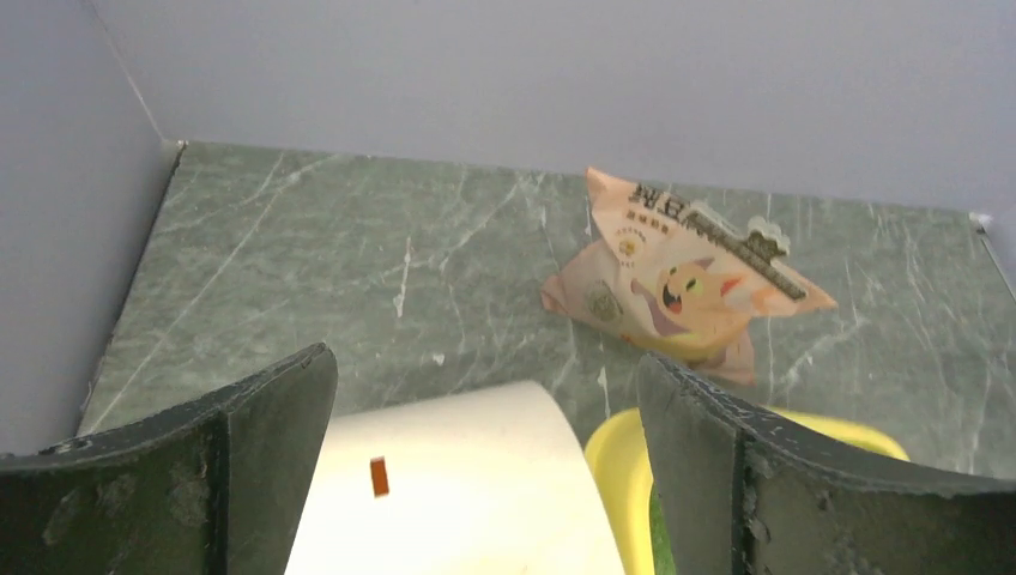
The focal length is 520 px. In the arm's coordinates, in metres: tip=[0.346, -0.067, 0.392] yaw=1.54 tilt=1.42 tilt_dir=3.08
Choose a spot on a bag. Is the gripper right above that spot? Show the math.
Bag: at (667, 284)
Going straight down, the gripper lands at: (453, 458)
Error right in the image ≈ 0.213 m
Error up in the image ≈ 0.208 m
Image right, in the arm's axes = (cos(yaw), sin(yaw)) = (cos(1.54), sin(1.54)) = (0.031, 1.000)
Image up, in the arm's axes = (-sin(yaw), cos(yaw)) = (-1.000, 0.031)
Move = error right × image right + error up × image up = 0.213 × (0.031, 1.000) + 0.208 × (-1.000, 0.031) = (-0.201, 0.219) m
Goal = tip + move = (0.346, -0.067) + (-0.201, 0.219) = (0.145, 0.152) m
Distance to move = √((-0.201)² + 0.219²) = 0.297 m
Lined up (within 0.02 m)? 0.297 ≥ 0.02, so no
